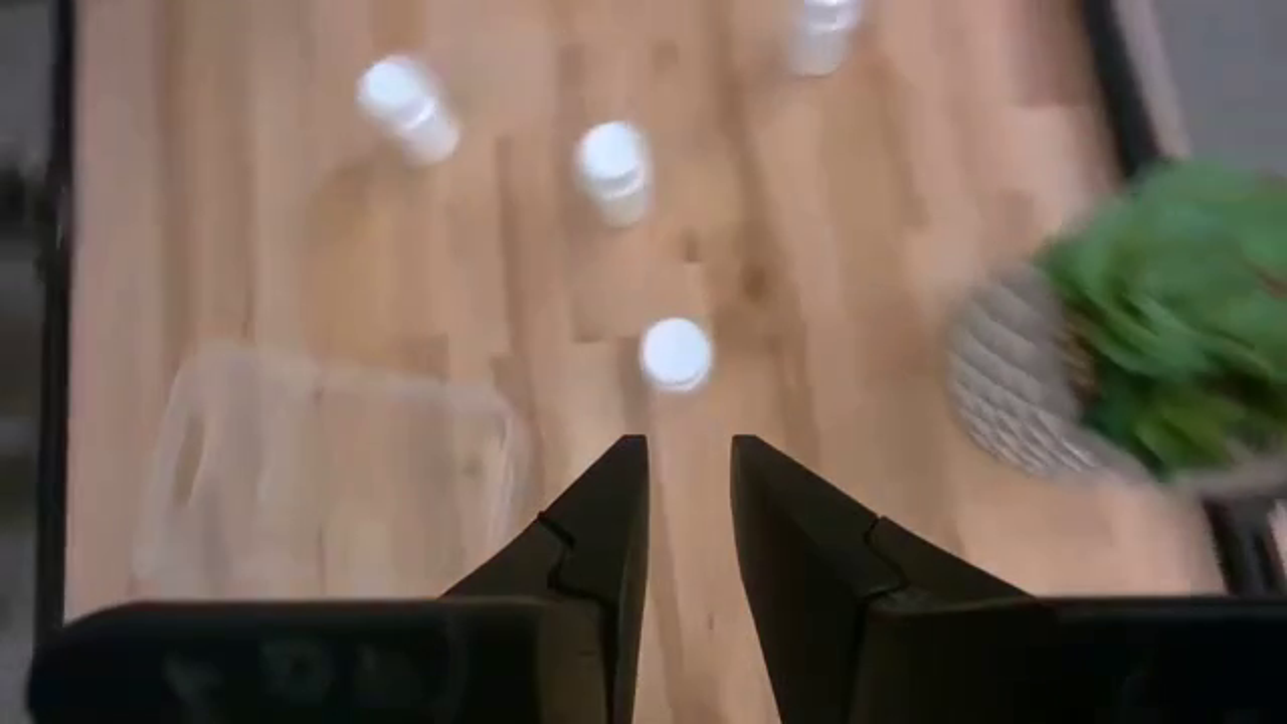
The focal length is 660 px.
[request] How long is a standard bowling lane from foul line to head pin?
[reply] It is 60 feet, or about 18.3 metres, long.
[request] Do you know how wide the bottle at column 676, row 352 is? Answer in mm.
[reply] roughly 44mm
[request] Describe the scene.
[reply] A black gripper points at a wooden tabletop where small white-capped containers are standing. A clear plastic bin sits on the left, and a leafy green plant in a light textured pot is on the right. The picture is somewhat blurry.
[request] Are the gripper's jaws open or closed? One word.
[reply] Open
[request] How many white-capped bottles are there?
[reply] There are four white-capped bottles.
